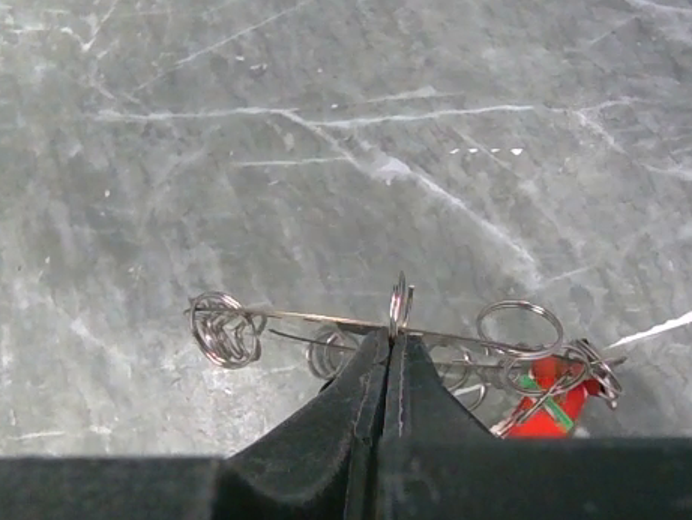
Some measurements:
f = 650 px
Is it more than 20 in from the camera to the spot at pixel x=565, y=136?
A. Yes
B. No
-> B
In terms of distance from the camera, by what margin does the spot at pixel x=219, y=203 exceed the red key near x=542, y=394?
A. 1.3 in
B. 2.7 in
-> B
Is the spot at pixel x=598, y=5 at less than 9 in from the camera?
A. No
B. Yes
-> A
Tell me how far into the scene the spot at pixel x=93, y=47 sits, measured from the camera.
A. 15.0 in
B. 5.9 in
C. 9.4 in
-> A
Guess how far the spot at pixel x=294, y=3 is from the lens.
A. 21.4 in
B. 9.4 in
C. 32.4 in
D. 14.2 in
-> D
I'm trying to tell which is farther from the camera, the spot at pixel x=602, y=269 or the spot at pixel x=314, y=42.
A. the spot at pixel x=314, y=42
B. the spot at pixel x=602, y=269
-> A
Estimate the real-world distance between the spot at pixel x=294, y=3 and the red key near x=542, y=394.
A. 9.6 in
B. 19.8 in
-> A
